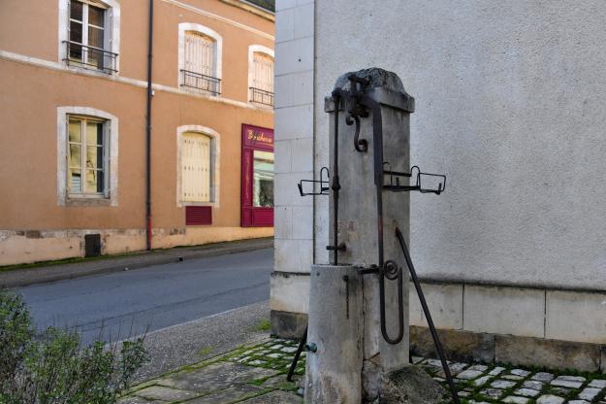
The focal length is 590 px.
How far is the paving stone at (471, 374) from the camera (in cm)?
502.3
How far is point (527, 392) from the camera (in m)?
4.516
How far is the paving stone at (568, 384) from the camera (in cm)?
469.9
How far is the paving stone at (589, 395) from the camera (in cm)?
443.8
